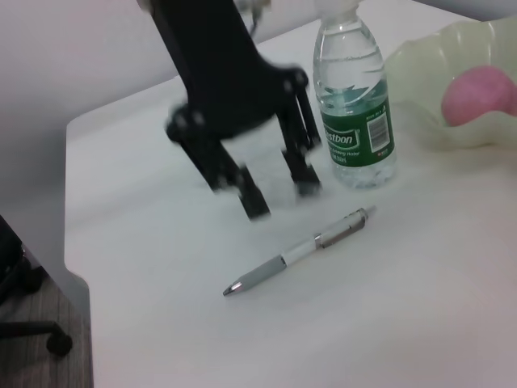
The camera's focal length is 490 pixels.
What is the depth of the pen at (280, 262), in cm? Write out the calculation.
Actual size ≈ 13.8 cm
Edges: (223, 294), (368, 214)
Apparent size = sqrt((368 - 223)^2 + (294 - 214)^2) = 166 px
Depth = focal length * actual size / apparent size = 490 * 13.8 / 166 = 40.7 cm
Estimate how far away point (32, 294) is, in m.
1.751
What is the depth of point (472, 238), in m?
0.371
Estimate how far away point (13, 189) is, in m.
0.850
